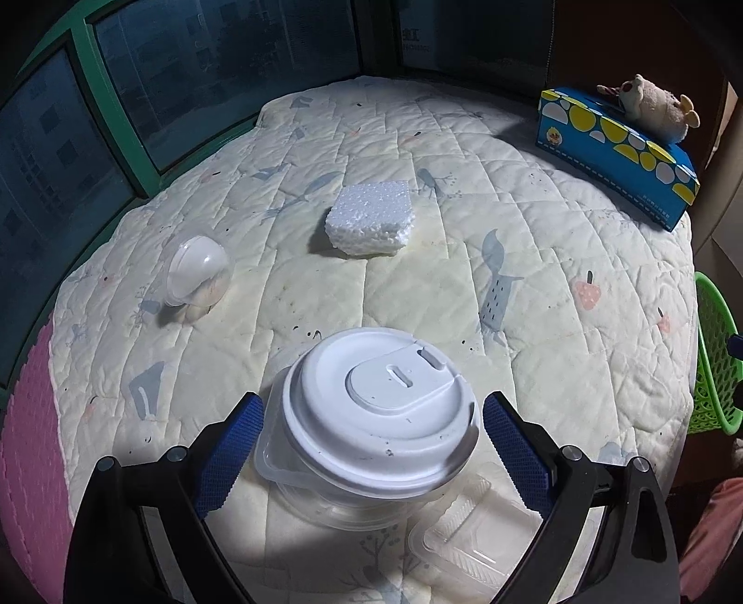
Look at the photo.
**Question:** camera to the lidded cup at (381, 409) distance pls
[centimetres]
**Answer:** 10.5 cm

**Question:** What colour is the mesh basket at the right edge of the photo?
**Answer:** Bright green

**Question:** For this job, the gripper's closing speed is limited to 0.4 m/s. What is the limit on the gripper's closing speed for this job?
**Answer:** The gripper's closing speed is limited to 0.4 m/s.

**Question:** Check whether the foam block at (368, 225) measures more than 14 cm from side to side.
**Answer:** no

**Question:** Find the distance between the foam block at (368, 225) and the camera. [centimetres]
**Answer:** 19.3 cm

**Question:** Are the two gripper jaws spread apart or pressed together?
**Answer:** Spread apart

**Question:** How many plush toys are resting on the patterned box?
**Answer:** One

